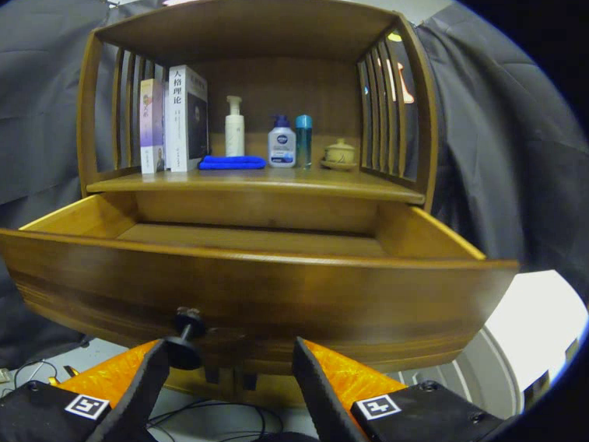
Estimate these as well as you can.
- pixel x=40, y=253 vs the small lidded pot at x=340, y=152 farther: The small lidded pot at x=340, y=152
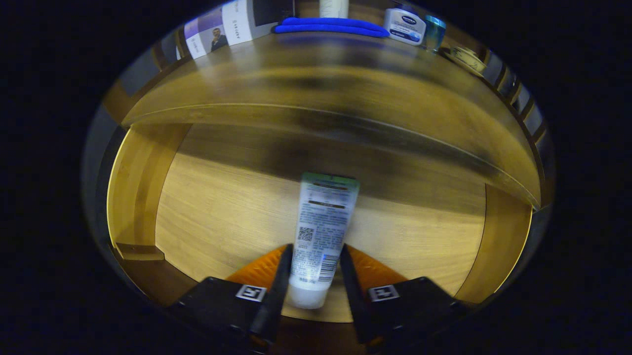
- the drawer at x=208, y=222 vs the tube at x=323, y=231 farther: The drawer
